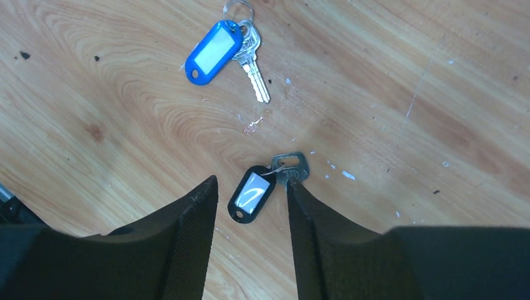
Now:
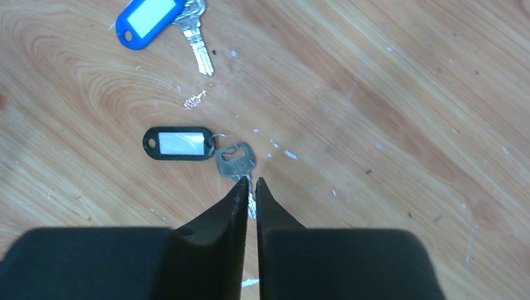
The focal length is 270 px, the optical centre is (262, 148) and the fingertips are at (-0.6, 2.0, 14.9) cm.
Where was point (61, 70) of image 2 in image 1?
[143, 107]
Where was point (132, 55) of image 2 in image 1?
[198, 90]
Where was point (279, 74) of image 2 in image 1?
[332, 96]
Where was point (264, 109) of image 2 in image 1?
[319, 131]
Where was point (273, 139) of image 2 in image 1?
[330, 160]
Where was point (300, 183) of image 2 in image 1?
[361, 204]
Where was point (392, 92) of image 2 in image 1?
[458, 106]
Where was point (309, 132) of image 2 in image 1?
[367, 152]
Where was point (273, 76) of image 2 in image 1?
[327, 99]
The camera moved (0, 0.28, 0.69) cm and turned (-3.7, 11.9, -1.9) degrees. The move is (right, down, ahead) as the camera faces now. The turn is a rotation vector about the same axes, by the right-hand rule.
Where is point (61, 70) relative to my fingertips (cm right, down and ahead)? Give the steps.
In image 1: (143, 107)
Lens distortion: small
Without the rotation = (143, 107) rotated by (3.7, -11.9, 1.9) degrees = (68, 77)
Disparity in x = 68 - 61 = 7 px, too small to triangulate
Estimated depth ~ 16.8 cm
Right of the camera ~ -12.7 cm
Down from the camera ~ -4.9 cm
Offset = (right, down, depth) - fingertips = (-12.7, -4.9, 16.8) - (-0.6, 2.0, 14.9) = (-12.1, -6.9, 1.9) cm
Between the fingers? no
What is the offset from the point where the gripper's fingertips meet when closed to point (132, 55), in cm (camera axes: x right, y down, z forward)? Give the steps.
In image 1: (198, 90)
Lens distortion: small
Without the rotation = (198, 90) rotated by (3.7, -11.9, 1.9) degrees = (136, 63)
Disparity in y = 63 - 55 = 8 px, too small to triangulate
Estimated depth ~ 16.3 cm
Right of the camera ~ -8.0 cm
Down from the camera ~ -5.6 cm
Offset = (right, down, depth) - fingertips = (-8.0, -5.6, 16.3) - (-0.6, 2.0, 14.9) = (-7.4, -7.6, 1.4) cm
Between the fingers? no
